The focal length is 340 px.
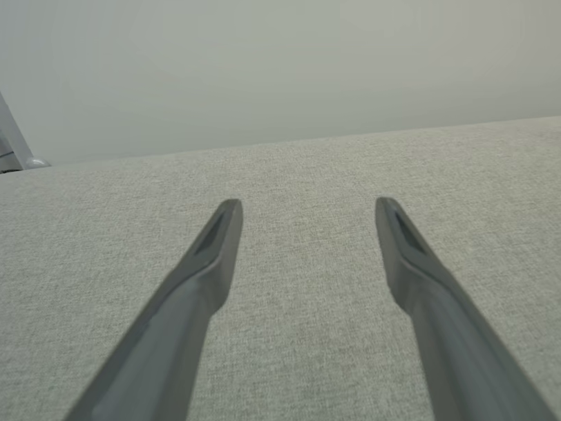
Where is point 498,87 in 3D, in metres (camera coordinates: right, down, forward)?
(0.377, -0.212, 0.546)

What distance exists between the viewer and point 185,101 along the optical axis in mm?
530

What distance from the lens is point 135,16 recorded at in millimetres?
447

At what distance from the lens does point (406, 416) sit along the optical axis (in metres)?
0.139

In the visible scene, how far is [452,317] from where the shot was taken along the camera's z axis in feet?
0.221

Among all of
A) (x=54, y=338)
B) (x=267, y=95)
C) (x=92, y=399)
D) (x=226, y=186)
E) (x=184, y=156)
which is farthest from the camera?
(x=267, y=95)

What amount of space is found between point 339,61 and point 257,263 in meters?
0.410

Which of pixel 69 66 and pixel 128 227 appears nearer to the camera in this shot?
pixel 128 227

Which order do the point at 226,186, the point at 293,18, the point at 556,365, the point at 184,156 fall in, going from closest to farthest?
the point at 556,365
the point at 226,186
the point at 184,156
the point at 293,18

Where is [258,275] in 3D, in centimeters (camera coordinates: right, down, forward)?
(-1.3, 3.7, 19.8)

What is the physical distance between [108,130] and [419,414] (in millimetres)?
579

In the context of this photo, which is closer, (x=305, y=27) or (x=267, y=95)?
(x=305, y=27)

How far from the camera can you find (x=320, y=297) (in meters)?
0.183

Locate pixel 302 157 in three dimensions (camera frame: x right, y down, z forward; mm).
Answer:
(21, -49, 310)

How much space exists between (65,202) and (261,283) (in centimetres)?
18.4

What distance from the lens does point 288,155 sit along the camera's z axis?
1.047ft

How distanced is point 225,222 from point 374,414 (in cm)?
10.7

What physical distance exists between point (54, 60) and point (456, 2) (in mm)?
595

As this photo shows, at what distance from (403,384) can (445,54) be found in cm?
52.5

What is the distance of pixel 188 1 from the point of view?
439 mm

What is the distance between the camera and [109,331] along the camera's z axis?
178mm

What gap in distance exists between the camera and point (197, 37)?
1.540 ft

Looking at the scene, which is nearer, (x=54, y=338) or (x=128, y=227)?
(x=54, y=338)
